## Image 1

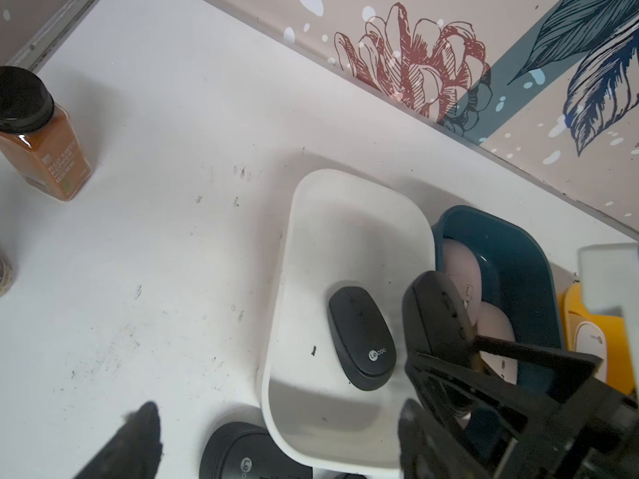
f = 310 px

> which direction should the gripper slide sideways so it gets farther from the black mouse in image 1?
left
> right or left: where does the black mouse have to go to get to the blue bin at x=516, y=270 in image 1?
right
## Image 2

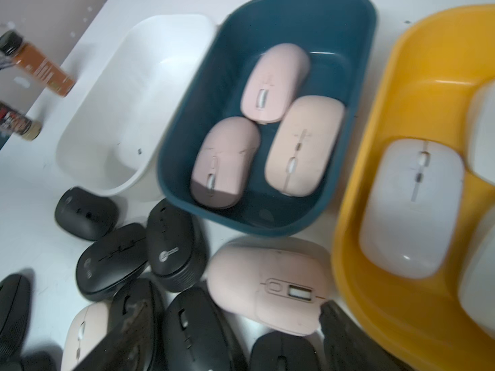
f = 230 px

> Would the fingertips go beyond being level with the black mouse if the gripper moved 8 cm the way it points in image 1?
no
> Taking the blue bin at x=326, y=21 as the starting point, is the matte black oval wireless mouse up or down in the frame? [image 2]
down
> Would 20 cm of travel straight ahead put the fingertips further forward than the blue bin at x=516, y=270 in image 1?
no
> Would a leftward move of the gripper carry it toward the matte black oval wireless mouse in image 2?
yes
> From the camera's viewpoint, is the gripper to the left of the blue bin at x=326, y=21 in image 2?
yes
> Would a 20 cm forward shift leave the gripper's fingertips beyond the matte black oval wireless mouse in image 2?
yes
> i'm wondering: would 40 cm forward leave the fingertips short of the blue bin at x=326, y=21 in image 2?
no
